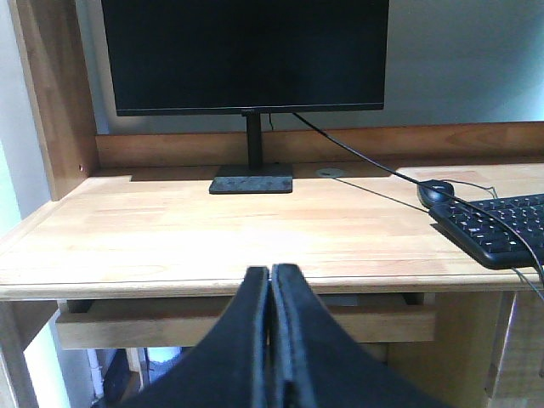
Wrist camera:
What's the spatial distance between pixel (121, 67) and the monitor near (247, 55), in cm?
Looks like 25.8 cm.
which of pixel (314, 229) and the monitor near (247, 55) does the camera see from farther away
The monitor near (247, 55), it's more distant.
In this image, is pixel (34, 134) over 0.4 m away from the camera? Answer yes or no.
yes
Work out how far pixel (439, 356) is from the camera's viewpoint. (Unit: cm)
I'd say 79.6 cm.
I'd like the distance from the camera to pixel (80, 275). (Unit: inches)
Around 22.8 in.
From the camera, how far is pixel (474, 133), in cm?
Somewhere near 105.3 cm.
